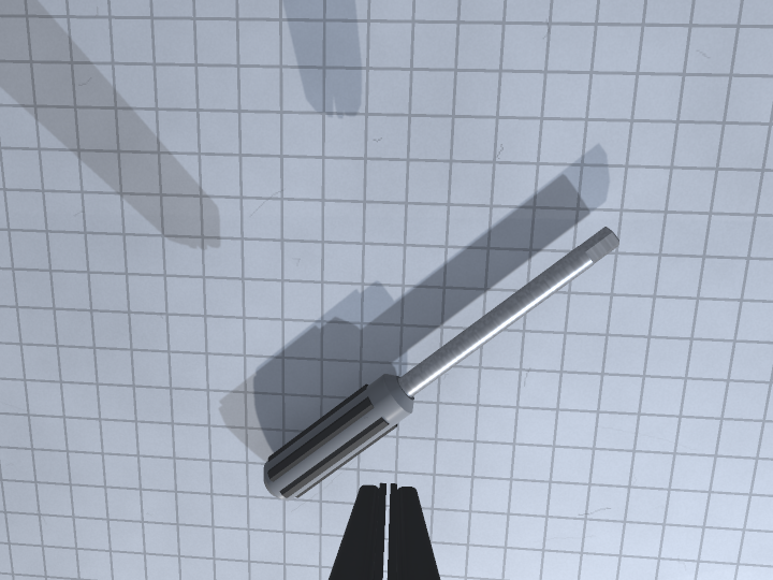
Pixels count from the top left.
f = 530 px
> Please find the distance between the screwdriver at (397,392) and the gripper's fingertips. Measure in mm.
38 mm
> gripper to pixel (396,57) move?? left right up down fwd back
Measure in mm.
2 mm to the right; 121 mm up; 48 mm forward
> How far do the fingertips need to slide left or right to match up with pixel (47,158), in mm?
114 mm to the left
